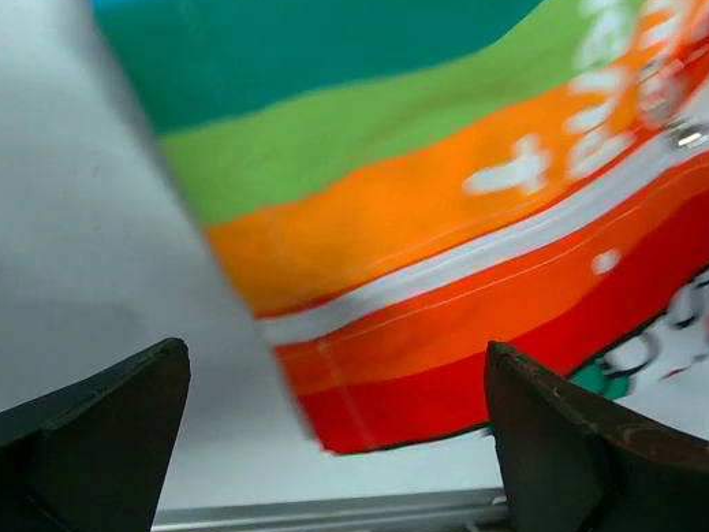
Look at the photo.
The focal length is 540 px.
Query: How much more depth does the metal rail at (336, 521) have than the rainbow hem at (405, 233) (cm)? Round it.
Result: 8 centimeters
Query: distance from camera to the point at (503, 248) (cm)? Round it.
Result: 20 centimeters
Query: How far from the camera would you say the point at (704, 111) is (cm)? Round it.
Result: 22 centimeters
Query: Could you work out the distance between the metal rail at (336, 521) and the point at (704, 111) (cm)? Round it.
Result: 25 centimeters
